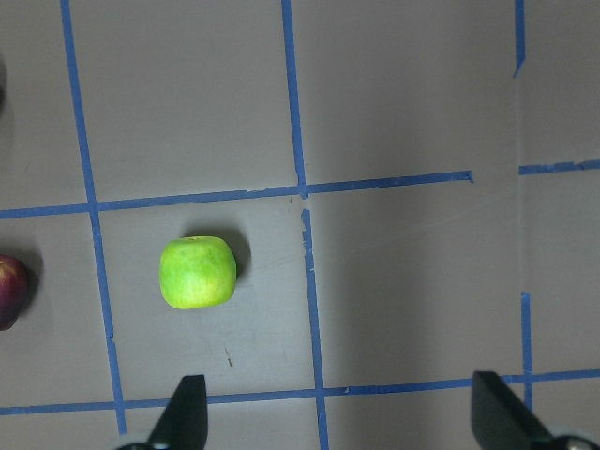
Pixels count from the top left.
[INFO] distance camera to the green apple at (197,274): 0.422 metres
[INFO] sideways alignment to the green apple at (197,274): Left by 0.116 metres
